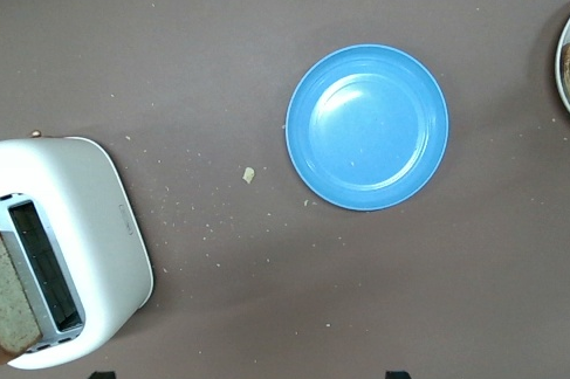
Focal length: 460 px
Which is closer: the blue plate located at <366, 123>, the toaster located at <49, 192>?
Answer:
the toaster
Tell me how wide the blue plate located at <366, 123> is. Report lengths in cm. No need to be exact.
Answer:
20 cm
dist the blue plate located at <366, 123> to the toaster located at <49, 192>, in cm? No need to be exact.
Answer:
36 cm
